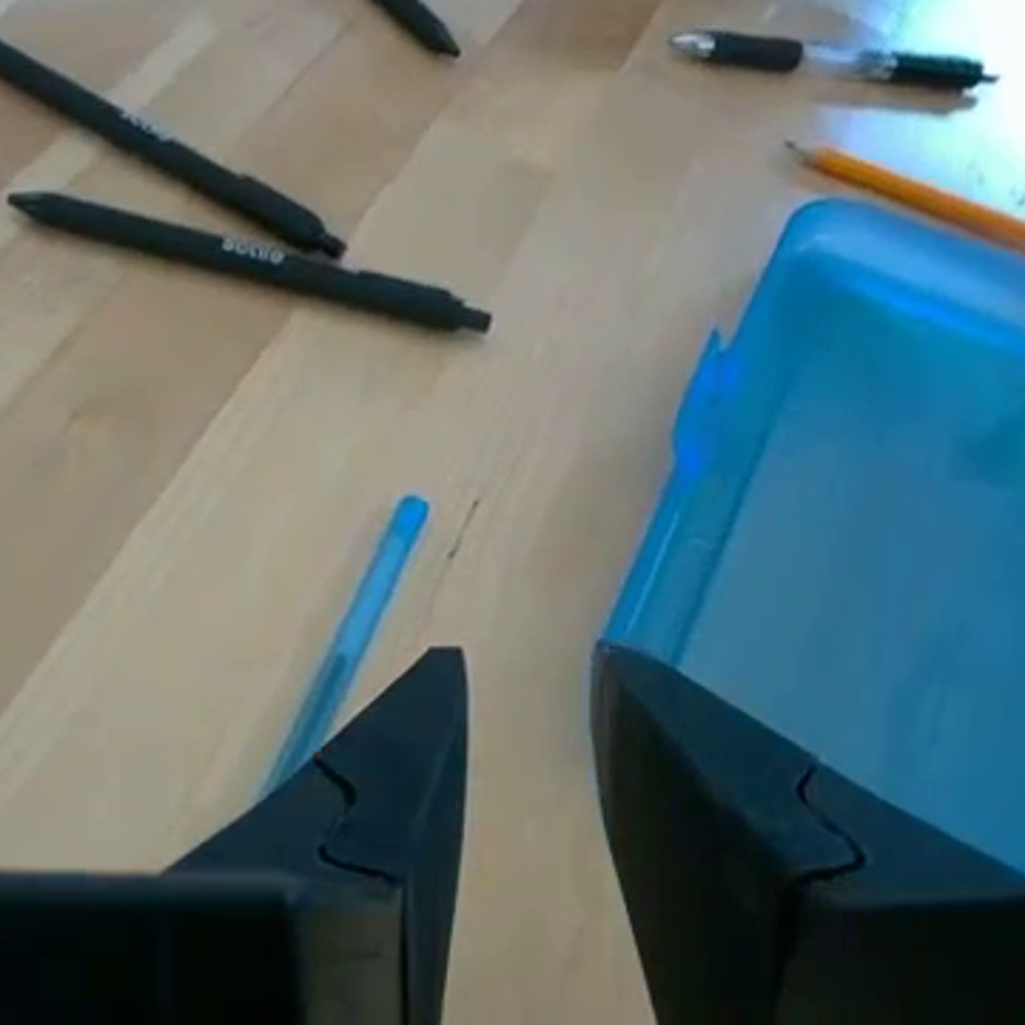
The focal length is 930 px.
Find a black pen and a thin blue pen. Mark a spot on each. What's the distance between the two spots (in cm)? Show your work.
Black pen: at (408, 300), depth ~ 27.6 cm
Thin blue pen: at (331, 681), depth ~ 22.6 cm
Gap in the image plane ~ 10.7 cm
Depth gap = 27.6 - 22.6 = 5.0 cm
Distance = sqrt(gap in the image plane**2 + depth gap**2) = sqrt(10.7**2 + 5.0**2) = 11.8 cm
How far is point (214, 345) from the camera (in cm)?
26.3
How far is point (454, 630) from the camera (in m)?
0.238
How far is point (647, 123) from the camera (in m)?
0.343
